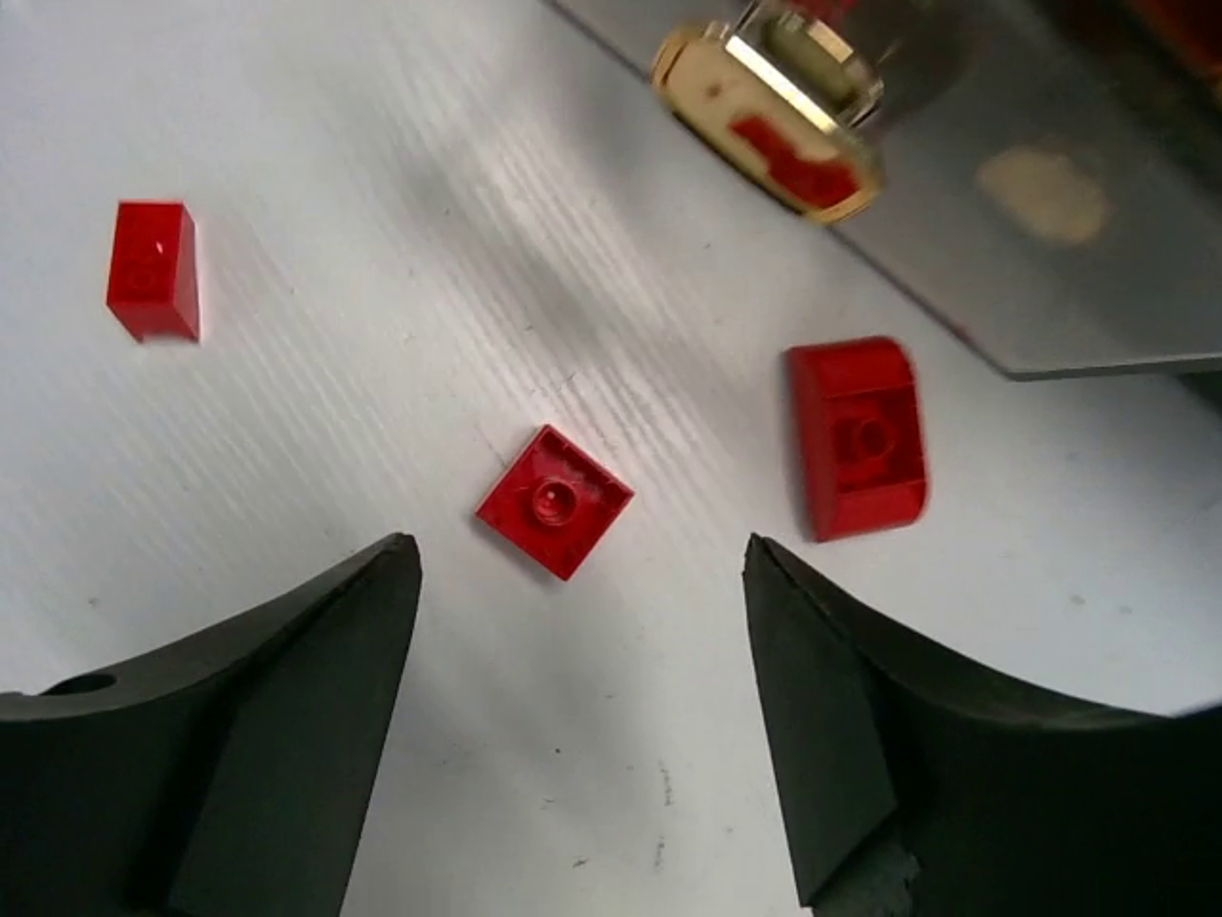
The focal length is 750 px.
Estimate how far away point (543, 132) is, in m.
0.22
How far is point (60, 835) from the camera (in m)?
0.06
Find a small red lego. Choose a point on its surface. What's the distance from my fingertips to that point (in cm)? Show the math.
Where the fingertips would meet: at (579, 553), depth ≈ 14.9 cm
Small red lego: at (149, 295), depth ≈ 19.0 cm
Forward = object depth − fingertip depth = 19.0 − 14.9 = 4.1 cm
Right of the fingertips ≈ -11.2 cm
Down from the fingertips ≈ -6.1 cm
Total distance = √(forward² + right² + down²) = √(4.1² + (-11.2)² + (-6.1)²) = 13.4 cm
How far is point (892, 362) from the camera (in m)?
0.23
